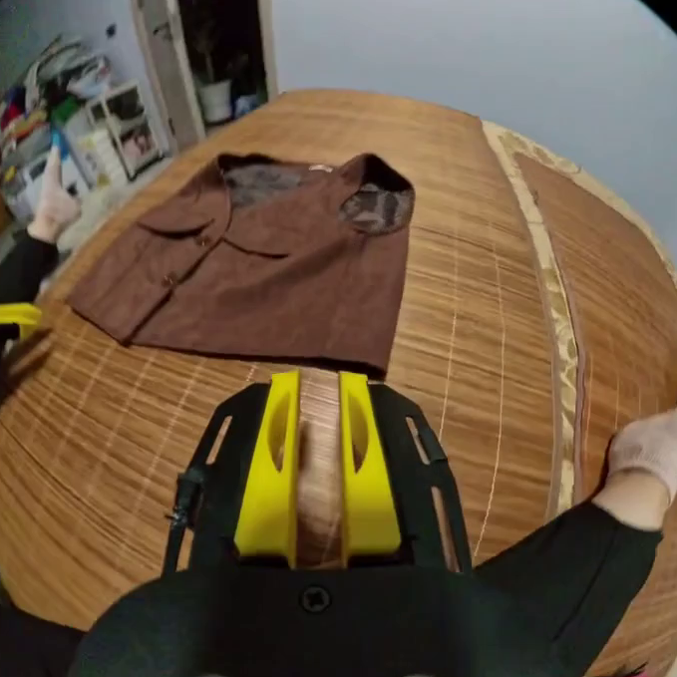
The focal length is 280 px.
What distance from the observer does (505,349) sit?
1.065 ft

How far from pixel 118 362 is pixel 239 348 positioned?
6.60 inches

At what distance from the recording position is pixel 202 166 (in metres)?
0.577

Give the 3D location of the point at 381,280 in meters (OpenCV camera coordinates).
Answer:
(0.056, -0.078, 0.368)

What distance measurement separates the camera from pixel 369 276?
1.213ft

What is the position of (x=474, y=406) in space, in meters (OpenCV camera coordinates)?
(0.152, 0.070, 0.283)

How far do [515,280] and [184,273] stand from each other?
0.500 meters

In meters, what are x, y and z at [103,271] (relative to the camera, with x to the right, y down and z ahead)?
(-0.387, -0.130, 0.364)

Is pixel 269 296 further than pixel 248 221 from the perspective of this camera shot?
No

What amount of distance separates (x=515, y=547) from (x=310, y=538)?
21.5cm

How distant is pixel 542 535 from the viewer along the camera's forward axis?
19.8 cm

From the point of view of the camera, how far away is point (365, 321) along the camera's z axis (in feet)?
1.081

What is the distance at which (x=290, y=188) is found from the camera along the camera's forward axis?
50.1 cm

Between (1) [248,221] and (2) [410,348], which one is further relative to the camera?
(1) [248,221]

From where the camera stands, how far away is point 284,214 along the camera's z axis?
17.74 inches

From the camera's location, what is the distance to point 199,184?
0.475 metres

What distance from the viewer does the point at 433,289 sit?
371mm

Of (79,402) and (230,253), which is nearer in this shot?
(79,402)

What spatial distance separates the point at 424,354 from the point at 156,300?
1.165ft

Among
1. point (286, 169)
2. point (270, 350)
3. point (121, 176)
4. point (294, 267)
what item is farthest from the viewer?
point (121, 176)

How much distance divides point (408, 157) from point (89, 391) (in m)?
0.793

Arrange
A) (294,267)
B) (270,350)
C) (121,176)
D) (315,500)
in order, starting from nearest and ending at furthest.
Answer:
1. (315,500)
2. (270,350)
3. (294,267)
4. (121,176)

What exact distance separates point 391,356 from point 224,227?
33.6 cm
